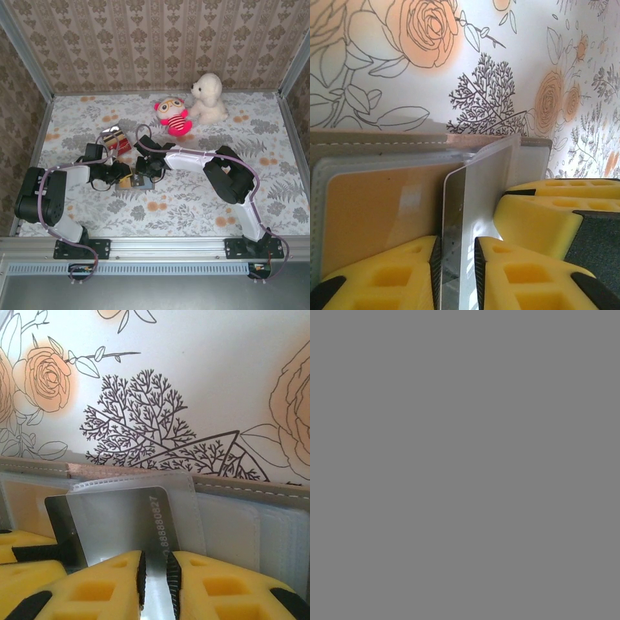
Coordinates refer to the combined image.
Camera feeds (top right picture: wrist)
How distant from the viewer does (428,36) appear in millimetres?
80

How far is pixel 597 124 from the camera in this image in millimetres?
265

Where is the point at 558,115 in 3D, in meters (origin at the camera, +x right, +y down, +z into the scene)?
(0.065, -0.027, 0.179)

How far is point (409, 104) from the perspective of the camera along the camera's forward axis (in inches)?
3.19

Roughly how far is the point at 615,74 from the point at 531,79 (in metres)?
0.185

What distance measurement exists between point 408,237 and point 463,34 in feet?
0.244

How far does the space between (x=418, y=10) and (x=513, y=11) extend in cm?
5.3

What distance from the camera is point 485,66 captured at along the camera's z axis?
4.15 inches

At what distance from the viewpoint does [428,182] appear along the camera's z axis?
8.6 centimetres

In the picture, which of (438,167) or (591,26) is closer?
(438,167)

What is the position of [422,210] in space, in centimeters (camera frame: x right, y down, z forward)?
(-1.5, 1.9, 8.6)

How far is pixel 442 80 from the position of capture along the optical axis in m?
0.089

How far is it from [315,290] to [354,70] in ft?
0.178

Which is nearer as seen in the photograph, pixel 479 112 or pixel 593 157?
pixel 479 112

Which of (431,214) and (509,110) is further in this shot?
(509,110)

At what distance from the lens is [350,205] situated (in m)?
0.064

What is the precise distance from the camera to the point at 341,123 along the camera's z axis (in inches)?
2.60
